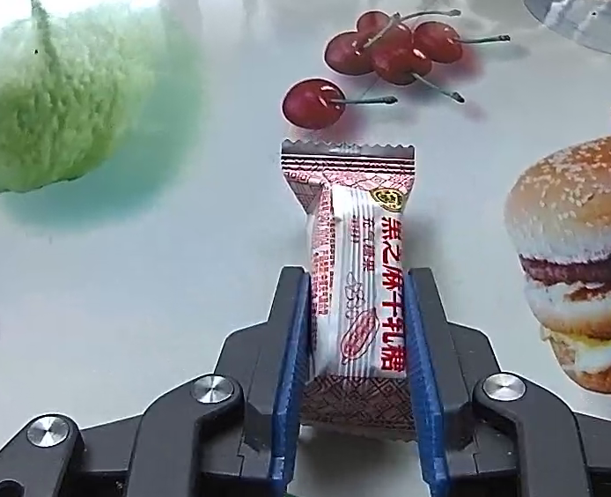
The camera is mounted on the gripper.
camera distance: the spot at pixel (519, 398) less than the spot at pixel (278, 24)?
yes
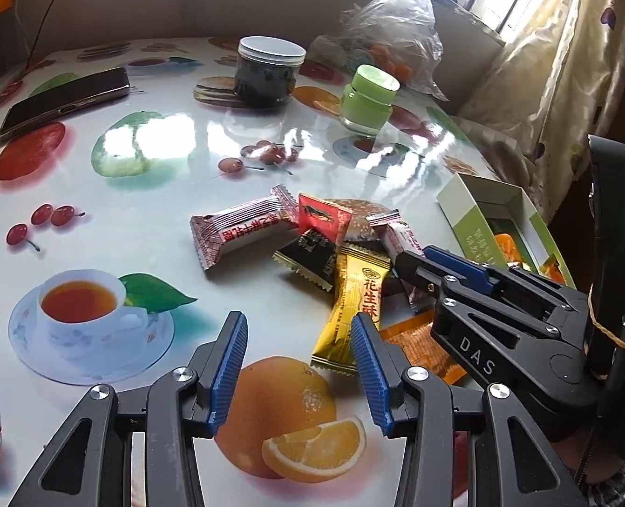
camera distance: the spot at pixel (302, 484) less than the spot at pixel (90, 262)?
yes
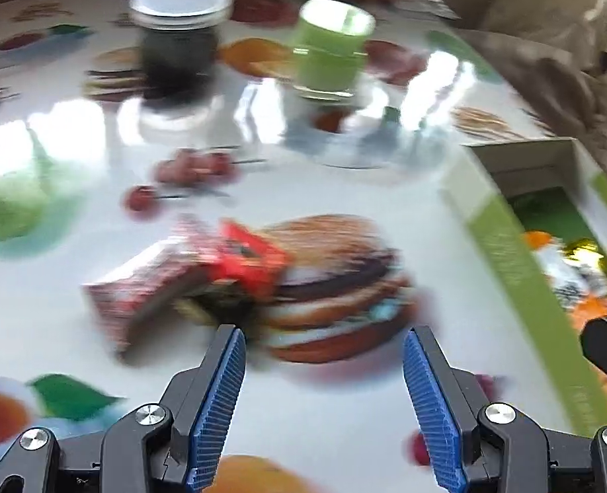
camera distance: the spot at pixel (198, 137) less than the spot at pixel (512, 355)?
no
